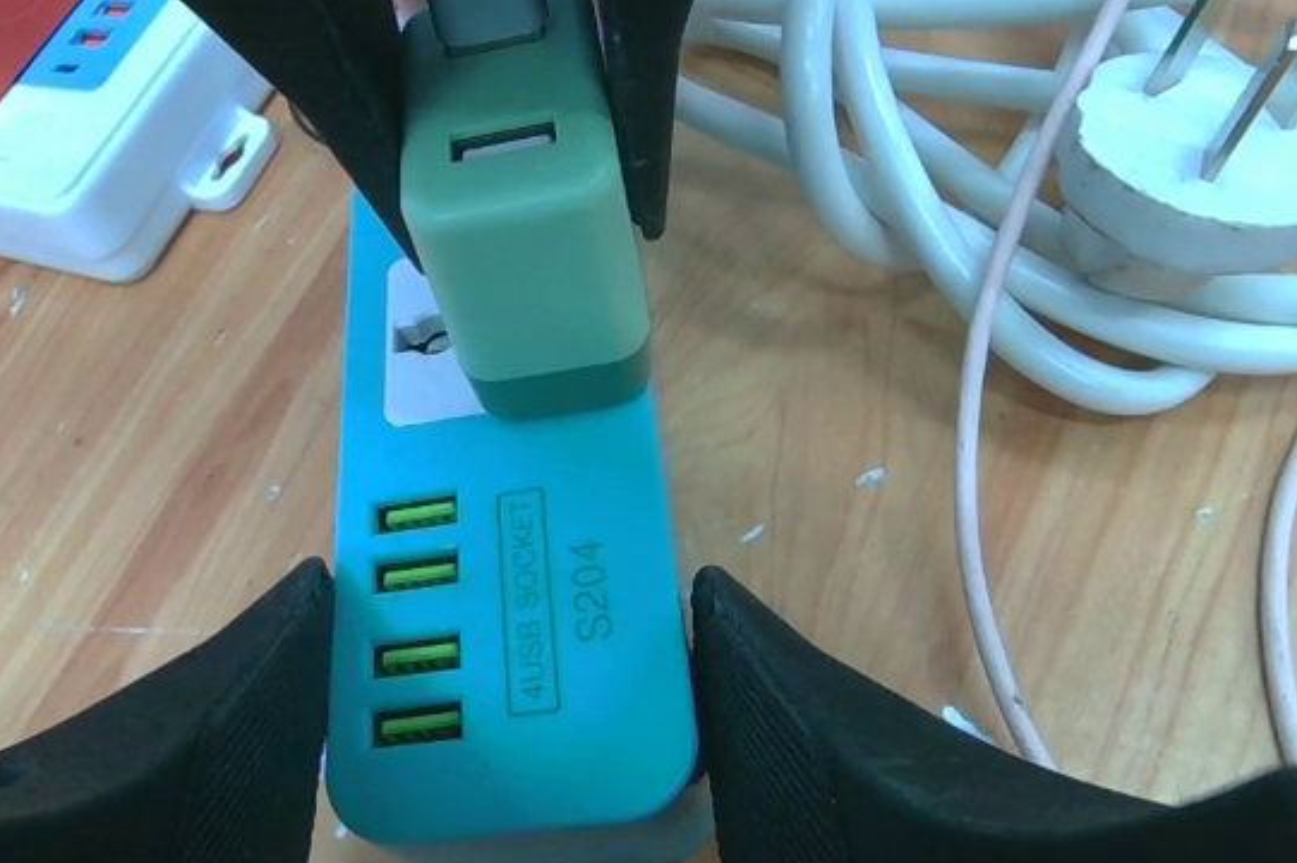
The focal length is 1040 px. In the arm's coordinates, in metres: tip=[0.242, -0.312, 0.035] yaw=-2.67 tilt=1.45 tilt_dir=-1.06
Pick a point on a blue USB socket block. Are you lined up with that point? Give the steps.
Blue USB socket block: at (516, 773)
Spot straight below the gripper: (526, 577)
Gap right in the picture ≈ 0.002 m
Gap up in the picture ≈ -0.030 m
Picture right, in the arm's axes = (cos(yaw), sin(yaw)) = (cos(-2.67), sin(-2.67)) = (-0.891, -0.454)
Picture up, in the arm's axes = (-sin(yaw), cos(yaw)) = (0.454, -0.891)
Move = gap right × picture right + gap up × picture up = 0.002 × (-0.891, -0.454) + (-0.030) × (0.454, -0.891) = (-0.015, 0.026) m
Target = tip + move = (0.242, -0.312) + (-0.015, 0.026) = (0.227, -0.286) m
Length of the move = √((-0.015)² + 0.026²) = 0.030 m
Lined up (within 0.02 m)? 0.030 ≥ 0.02, so no
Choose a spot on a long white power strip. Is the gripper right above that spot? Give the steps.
Long white power strip: at (58, 185)
Spot straight below the gripper: (526, 577)
Gap right in the picture ≈ -0.104 m
Gap up in the picture ≈ 0.101 m
Picture right, in the arm's axes = (cos(yaw), sin(yaw)) = (cos(-2.67), sin(-2.67)) = (-0.891, -0.454)
Picture up, in the arm's axes = (-sin(yaw), cos(yaw)) = (0.454, -0.891)
Move = gap right × picture right + gap up × picture up = -0.104 × (-0.891, -0.454) + 0.101 × (0.454, -0.891) = (0.139, -0.043) m
Target = tip + move = (0.242, -0.312) + (0.139, -0.043) = (0.381, -0.355) m
Length of the move = √(0.139² + (-0.043)²) = 0.145 m
Lined up (within 0.02 m)? 0.145 ≥ 0.02, so no
